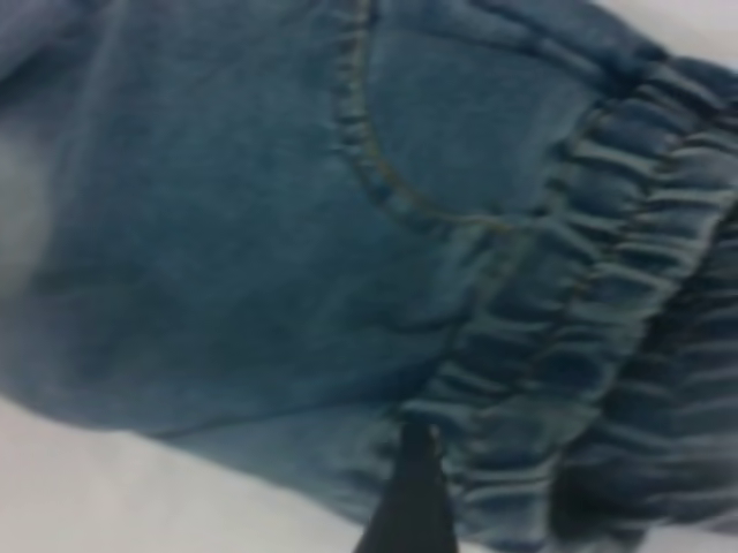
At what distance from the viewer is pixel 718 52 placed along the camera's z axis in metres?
0.21
